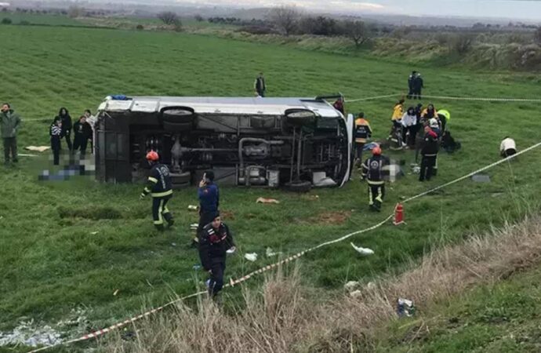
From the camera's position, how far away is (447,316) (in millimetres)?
7723

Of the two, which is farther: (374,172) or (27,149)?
(27,149)

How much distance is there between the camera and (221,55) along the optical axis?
162 ft

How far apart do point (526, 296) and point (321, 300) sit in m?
2.82

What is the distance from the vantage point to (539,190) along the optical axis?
14.8 metres

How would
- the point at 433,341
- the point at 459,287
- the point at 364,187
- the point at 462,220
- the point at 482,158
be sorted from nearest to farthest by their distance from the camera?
the point at 433,341 < the point at 459,287 < the point at 462,220 < the point at 364,187 < the point at 482,158

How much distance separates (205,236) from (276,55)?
42.8m

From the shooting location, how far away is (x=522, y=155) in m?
19.2

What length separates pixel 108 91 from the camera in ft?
99.6

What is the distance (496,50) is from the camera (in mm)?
40906

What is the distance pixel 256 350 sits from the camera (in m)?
7.49

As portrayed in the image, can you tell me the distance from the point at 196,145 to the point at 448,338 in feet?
30.2

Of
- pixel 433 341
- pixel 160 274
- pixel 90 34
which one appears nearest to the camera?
pixel 433 341

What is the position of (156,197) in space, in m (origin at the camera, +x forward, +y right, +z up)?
(11.91, -2.16, -0.39)

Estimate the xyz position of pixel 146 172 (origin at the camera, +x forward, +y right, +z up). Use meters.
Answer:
(15.28, -3.02, 0.09)

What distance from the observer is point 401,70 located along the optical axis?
41.2 meters

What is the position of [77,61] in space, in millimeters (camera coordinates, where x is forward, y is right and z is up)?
(41531, -12748, 7576)

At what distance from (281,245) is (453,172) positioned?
737cm

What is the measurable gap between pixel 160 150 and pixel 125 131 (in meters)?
0.92

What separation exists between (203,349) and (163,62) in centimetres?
3743

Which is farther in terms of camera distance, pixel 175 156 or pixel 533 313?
pixel 175 156

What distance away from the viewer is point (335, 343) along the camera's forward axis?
7539 millimetres

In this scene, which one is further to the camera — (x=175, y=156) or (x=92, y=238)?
(x=175, y=156)
